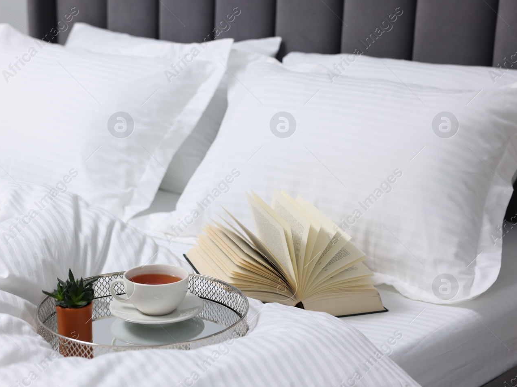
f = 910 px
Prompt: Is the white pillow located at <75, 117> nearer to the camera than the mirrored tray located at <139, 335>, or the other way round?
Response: The mirrored tray.

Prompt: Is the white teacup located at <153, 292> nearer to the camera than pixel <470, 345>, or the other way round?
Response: The white teacup located at <153, 292>.

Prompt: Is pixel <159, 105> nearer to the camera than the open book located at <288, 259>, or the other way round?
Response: The open book located at <288, 259>.

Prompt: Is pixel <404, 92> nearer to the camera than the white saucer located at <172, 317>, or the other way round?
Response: The white saucer located at <172, 317>.

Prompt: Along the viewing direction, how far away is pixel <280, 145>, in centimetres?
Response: Approximately 171 cm.

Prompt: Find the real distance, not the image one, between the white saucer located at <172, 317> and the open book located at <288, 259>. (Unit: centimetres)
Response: Approximately 26 cm.

